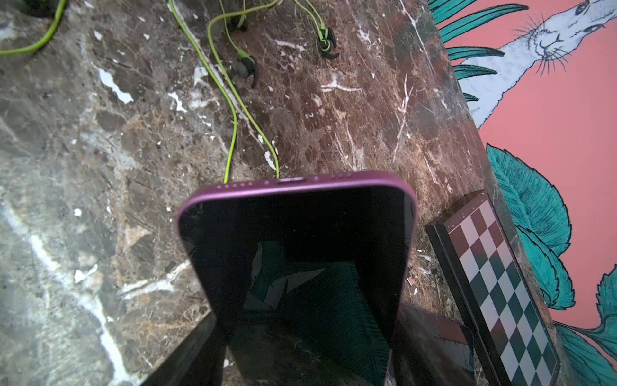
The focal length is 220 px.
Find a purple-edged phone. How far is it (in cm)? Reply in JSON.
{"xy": [333, 223], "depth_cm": 6.2}
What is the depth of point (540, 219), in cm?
42.8
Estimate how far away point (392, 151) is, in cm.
30.9
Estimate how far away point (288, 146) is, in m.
0.233
